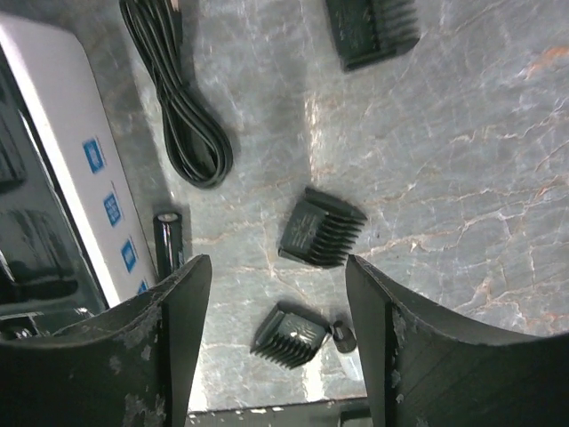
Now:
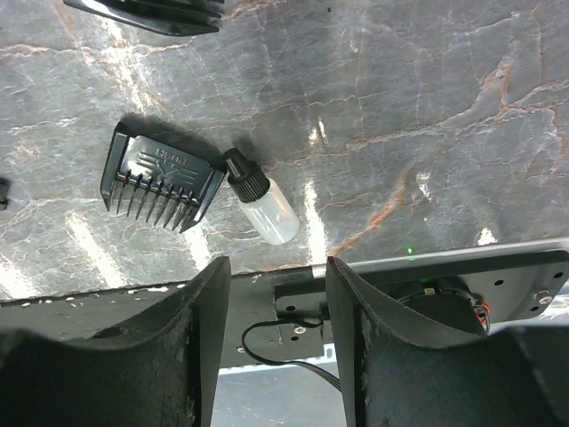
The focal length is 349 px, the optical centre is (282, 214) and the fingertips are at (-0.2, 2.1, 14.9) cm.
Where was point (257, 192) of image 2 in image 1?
[350, 348]
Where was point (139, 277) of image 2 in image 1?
[248, 401]
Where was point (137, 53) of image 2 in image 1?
[298, 272]
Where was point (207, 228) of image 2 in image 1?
[308, 366]
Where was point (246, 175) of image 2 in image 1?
[346, 338]
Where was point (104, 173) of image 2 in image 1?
[262, 332]
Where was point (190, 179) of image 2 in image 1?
[311, 337]
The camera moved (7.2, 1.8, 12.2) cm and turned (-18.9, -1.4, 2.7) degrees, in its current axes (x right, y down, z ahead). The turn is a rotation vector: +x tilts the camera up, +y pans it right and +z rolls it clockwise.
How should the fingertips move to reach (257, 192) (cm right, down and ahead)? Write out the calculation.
In image 1: (350, 348)
Lens distortion: small
Without the rotation = (350, 348) rotated by (18.9, 1.4, -2.7) degrees = (358, 224)
Parallax in x = 358 - 257 = 101 px
Pixels from centre = 358 - 282 = 76 px
Depth = (focal length * move right - pixels from centre * move ahead) / parallax = (349 * 7.2 - 76 * 12.2) / 101 = (2512.8 - 927.2) / 101 = 1585.6 / 101 = 15.7 cm
Right of the camera = (x - centre x) * depth / focal length = (257 - 282) * 15.7 / 349 = -1.1 cm
Down from the camera = (y - centre y) * depth / focal length = (192 - 214) * 15.7 / 349 = -1.0 cm
From the fingertips = (right, down, depth) - fingertips = (-1.1, -1.0, 15.7) - (-0.2, 2.1, 14.9) = (-0.9, -3.1, 0.8) cm
If I closed now, would that point be between the fingertips? no
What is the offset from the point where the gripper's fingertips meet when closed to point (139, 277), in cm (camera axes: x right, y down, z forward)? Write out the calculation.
In image 1: (248, 401)
Lens distortion: small
Without the rotation = (248, 401) rotated by (18.9, 1.4, -2.7) degrees = (265, 272)
Parallax in x = 265 - 139 = 126 px
Pixels from centre = 265 - 282 = -17 px
Depth = (focal length * move right - pixels from centre * move ahead) / parallax = (349 * 7.2 - (-17) * 12.2) / 126 = (2512.8 - (-207.4)) / 126 = 2720.2 / 126 = 21.6 cm
Right of the camera ~ -9.0 cm
Down from the camera ~ 4.0 cm
From the fingertips = (right, down, depth) - fingertips = (-9.0, 4.0, 21.6) - (-0.2, 2.1, 14.9) = (-8.8, 1.9, 6.7) cm
If I closed now, would that point be between the fingertips? no
